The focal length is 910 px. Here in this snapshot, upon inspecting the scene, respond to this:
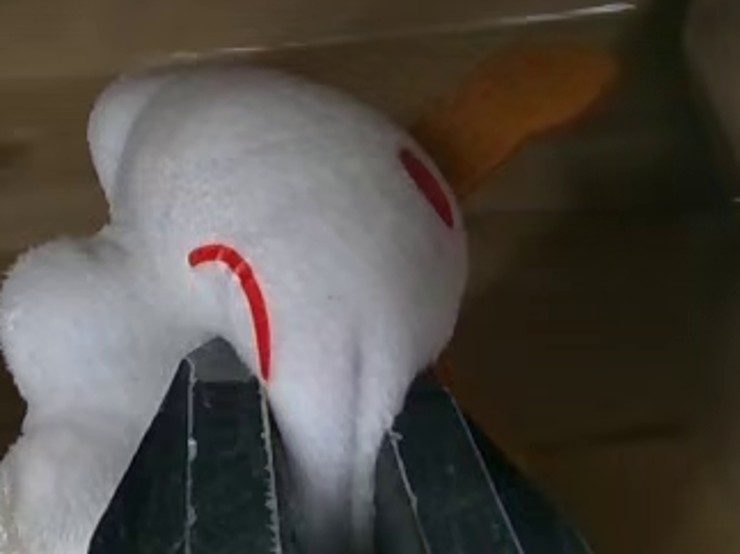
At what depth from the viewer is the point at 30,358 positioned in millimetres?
108

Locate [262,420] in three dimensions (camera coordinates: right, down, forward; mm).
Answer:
(-9, 11, 72)

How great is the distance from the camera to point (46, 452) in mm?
103

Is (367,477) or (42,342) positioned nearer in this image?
(367,477)

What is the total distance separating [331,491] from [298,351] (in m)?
0.012

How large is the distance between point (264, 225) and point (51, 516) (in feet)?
0.141

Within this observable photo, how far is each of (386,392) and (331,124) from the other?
3.7 cm

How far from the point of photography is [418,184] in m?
0.097

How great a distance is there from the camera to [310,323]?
0.077 meters

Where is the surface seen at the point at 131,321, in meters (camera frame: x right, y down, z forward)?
(-0.027, 0.005, 0.101)

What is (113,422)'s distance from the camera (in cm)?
9.9

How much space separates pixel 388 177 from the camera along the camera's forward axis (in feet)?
0.308

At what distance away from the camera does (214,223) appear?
0.090 meters

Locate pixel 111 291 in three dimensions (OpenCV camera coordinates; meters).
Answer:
(-0.031, 0.002, 0.104)

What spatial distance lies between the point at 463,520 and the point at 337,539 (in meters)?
0.012

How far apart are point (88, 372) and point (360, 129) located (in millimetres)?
42

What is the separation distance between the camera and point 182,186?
99mm

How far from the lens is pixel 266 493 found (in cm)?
6.6

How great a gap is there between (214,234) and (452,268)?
24 millimetres
